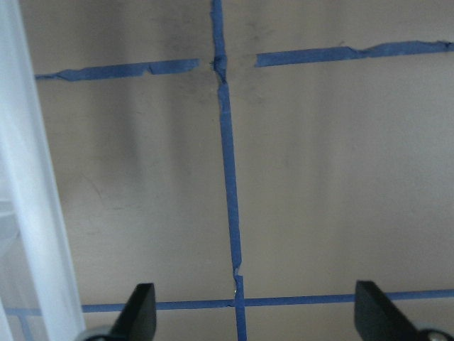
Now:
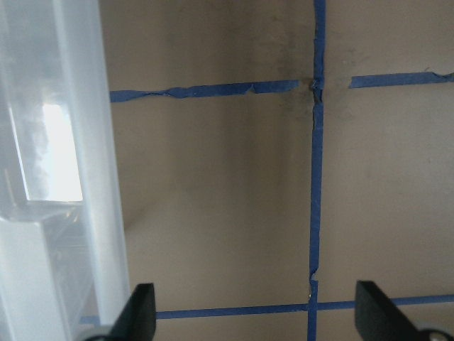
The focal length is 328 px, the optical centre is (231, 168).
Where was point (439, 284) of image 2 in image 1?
[376, 281]
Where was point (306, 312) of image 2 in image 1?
[233, 308]
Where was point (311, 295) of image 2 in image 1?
[236, 291]
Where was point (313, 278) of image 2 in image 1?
[238, 273]
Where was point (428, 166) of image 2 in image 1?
[352, 153]
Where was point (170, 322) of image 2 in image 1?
[96, 316]
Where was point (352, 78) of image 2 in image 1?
[258, 55]
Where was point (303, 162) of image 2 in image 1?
[213, 149]
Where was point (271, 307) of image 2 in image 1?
[195, 302]
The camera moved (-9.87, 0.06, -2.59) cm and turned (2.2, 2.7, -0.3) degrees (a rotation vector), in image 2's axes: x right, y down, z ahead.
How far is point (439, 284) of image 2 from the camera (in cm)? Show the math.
In image 1: (376, 281)
Lens distortion: small
Without the rotation = (376, 281) rotated by (-2.2, -2.7, 0.3) degrees = (359, 294)
Shift in x = 359 - 439 = -80 px
Pixels from centre = 359 - 231 = 128 px
Depth = (focal length * move right - pixels from centre * move ahead) / shift = (328 * (-9.87) - 128 * (-2.59)) / (-80) = (-3237.36 - (-331.52)) / (-80) = -2905.84 / (-80) = 36.3 cm
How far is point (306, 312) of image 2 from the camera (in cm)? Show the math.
In image 1: (233, 308)
Lens distortion: small
Without the rotation = (233, 308) rotated by (-2.2, -2.7, 0.3) degrees = (217, 323)
Shift in x = 217 - 306 = -89 px
Pixels from centre = 217 - 231 = -14 px
Depth = (focal length * move right - pixels from centre * move ahead) / shift = (328 * (-9.87) - (-14) * (-2.59)) / (-89) = (-3237.36 - 36.26) / (-89) = -3273.62 / (-89) = 36.8 cm
